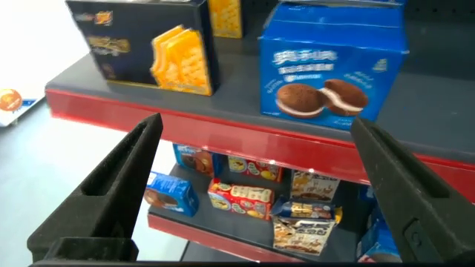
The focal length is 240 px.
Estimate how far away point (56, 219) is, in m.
0.07
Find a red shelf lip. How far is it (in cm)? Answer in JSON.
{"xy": [211, 240], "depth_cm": 60.7}
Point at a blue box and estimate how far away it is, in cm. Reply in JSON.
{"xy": [334, 48], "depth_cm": 20.8}
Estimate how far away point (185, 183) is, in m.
0.59
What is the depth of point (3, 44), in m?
1.41
